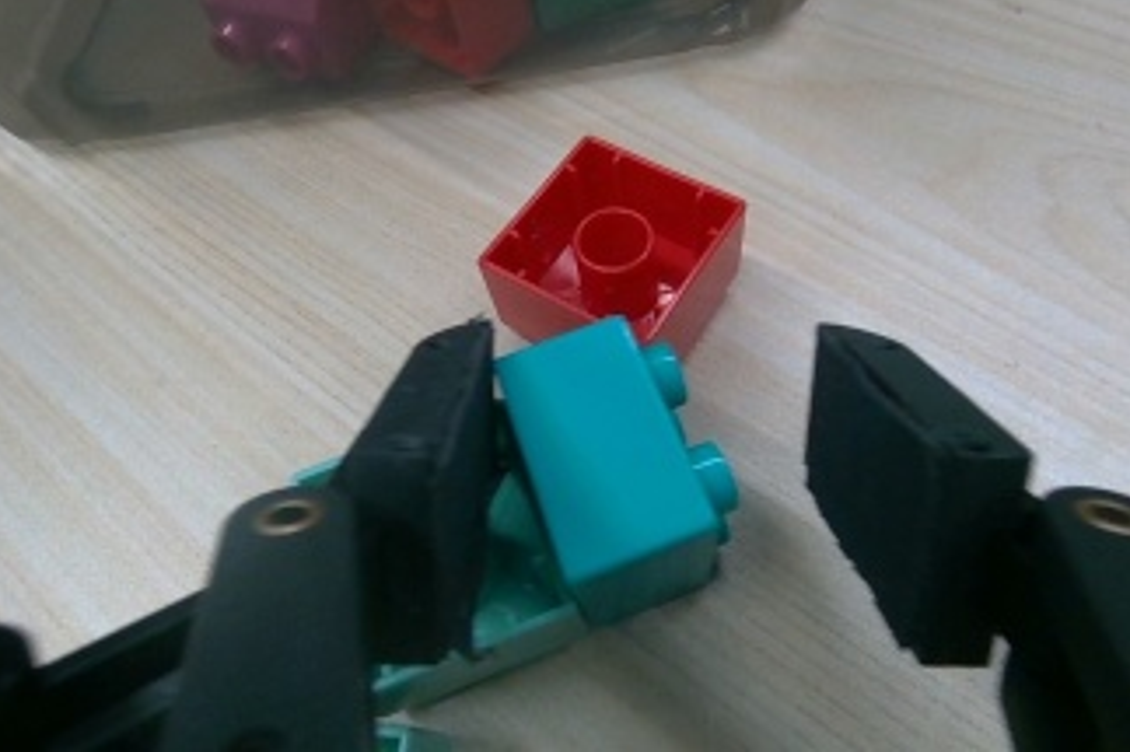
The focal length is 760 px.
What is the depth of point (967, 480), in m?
0.066
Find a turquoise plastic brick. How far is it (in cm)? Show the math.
Position in the image: (634, 494)
Edges: (538, 496), (682, 443)
Size in the image = sqrt((682 - 538)^2 + (496 - 443)^2) = 153 px
Actual size ≈ 1.7 cm
Distance from the camera = focal length * actual size / size in the image = 760 * 1.7 / 153 = 8.4 cm
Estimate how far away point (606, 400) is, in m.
0.087
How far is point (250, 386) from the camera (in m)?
0.141
